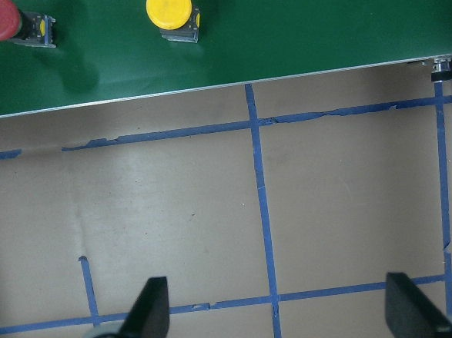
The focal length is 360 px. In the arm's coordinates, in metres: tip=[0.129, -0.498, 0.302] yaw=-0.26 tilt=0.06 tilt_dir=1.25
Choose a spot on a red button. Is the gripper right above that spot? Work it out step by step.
Red button: at (5, 17)
Spot straight below the gripper: (257, 185)
Gap right in the image: about -0.219 m
Gap up in the image: about 0.175 m
Image right, in the arm's axes = (cos(yaw), sin(yaw)) = (cos(-0.26), sin(-0.26)) = (0.966, -0.257)
Image up, in the arm's axes = (-sin(yaw), cos(yaw)) = (0.257, 0.966)
Move = gap right * image right + gap up * image up = -0.219 * (0.966, -0.257) + 0.175 * (0.257, 0.966) = (-0.167, 0.225) m
Target = tip + move = (0.129, -0.498) + (-0.167, 0.225) = (-0.038, -0.273) m
Length of the move = sqrt((-0.167)^2 + 0.225^2) = 0.280 m
Lined up (within 0.02 m)? 0.280 >= 0.02, so no
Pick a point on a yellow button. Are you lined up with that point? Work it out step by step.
Yellow button: at (169, 6)
Spot straight below the gripper: (257, 185)
Gap right in the image: about -0.078 m
Gap up in the image: about 0.184 m
Image right, in the arm's axes = (cos(yaw), sin(yaw)) = (cos(-0.26), sin(-0.26)) = (0.966, -0.257)
Image up, in the arm's axes = (-sin(yaw), cos(yaw)) = (0.257, 0.966)
Move = gap right * image right + gap up * image up = -0.078 * (0.966, -0.257) + 0.184 * (0.257, 0.966) = (-0.028, 0.198) m
Target = tip + move = (0.129, -0.498) + (-0.028, 0.198) = (0.101, -0.300) m
Length of the move = sqrt((-0.028)^2 + 0.198^2) = 0.200 m
Lined up (within 0.02 m)? 0.200 >= 0.02, so no
